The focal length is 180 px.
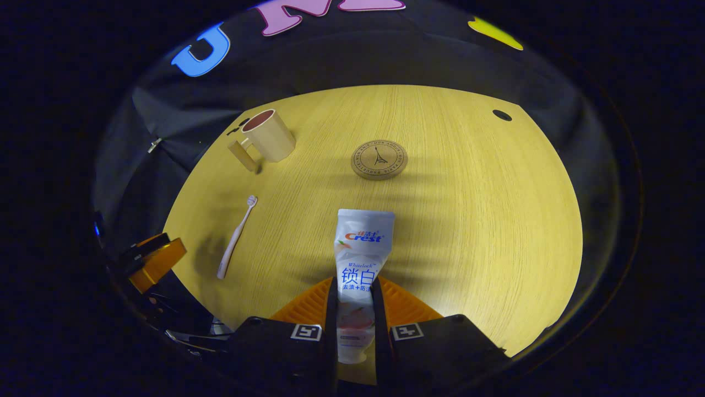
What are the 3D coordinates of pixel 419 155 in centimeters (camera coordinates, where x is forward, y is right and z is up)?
(26.8, 11.0, 8.9)

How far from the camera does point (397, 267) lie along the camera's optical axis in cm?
19.4

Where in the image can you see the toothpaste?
(360, 259)

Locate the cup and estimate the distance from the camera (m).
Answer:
(269, 137), 0.282 m

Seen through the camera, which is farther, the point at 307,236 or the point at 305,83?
the point at 305,83

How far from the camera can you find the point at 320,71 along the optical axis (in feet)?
1.309

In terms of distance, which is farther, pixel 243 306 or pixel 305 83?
pixel 305 83

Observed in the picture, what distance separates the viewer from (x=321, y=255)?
0.732 feet

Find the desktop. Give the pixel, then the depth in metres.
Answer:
(484, 221), 0.190 metres

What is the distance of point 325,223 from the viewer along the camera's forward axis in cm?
24.6

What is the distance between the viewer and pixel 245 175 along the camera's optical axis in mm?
352

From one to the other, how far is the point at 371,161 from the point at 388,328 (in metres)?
0.261

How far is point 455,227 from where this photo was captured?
0.654 feet

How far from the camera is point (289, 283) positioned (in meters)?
0.210

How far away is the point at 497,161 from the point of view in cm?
22.7

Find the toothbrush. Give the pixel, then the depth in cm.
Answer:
(236, 237), 26.2 cm

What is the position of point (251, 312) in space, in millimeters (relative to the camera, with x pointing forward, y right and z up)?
(193, -159, -194)

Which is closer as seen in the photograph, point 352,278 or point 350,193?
point 352,278

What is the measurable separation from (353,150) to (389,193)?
0.119m

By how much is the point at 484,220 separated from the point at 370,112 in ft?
1.134

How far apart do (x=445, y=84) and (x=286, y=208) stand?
0.570 meters
